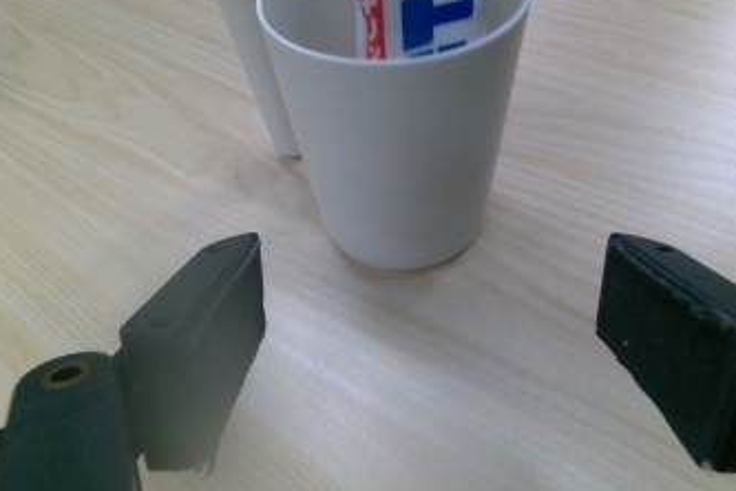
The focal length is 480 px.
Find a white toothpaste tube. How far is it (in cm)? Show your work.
Position in the image: (423, 3)
Opposite edges: (363, 13), (485, 13)
Size in pixels = 485 - 363 = 122 px
Real size ≈ 2.8 cm
Depth = focal length · real size / size in pixels = 480 · 2.8 / 122 = 11.0 cm
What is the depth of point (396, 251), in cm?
17.5
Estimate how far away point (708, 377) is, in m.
0.069
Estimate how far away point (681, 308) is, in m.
0.073
